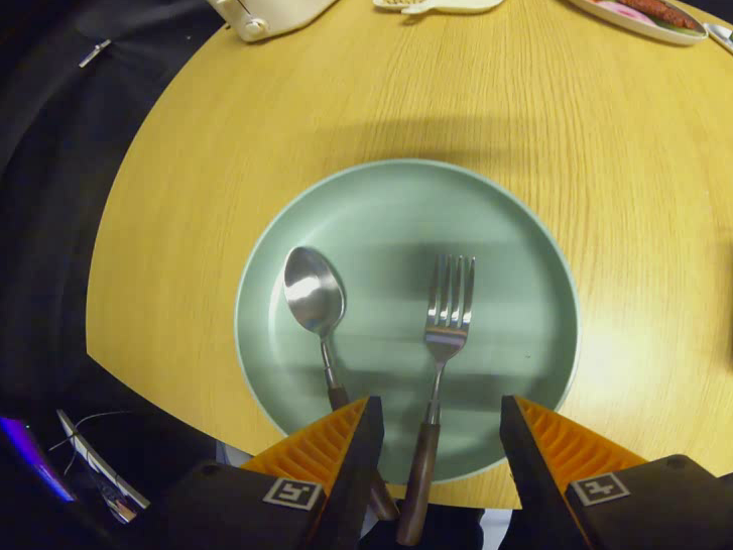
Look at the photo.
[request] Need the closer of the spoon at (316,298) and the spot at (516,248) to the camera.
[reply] Closer: the spot at (516,248)
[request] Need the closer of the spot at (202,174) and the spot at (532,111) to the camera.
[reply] Closer: the spot at (532,111)
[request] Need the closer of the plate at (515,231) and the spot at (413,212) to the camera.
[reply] Closer: the plate at (515,231)
